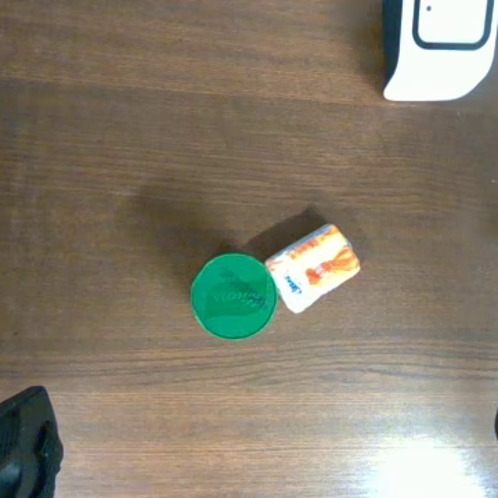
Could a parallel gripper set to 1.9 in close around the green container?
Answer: no
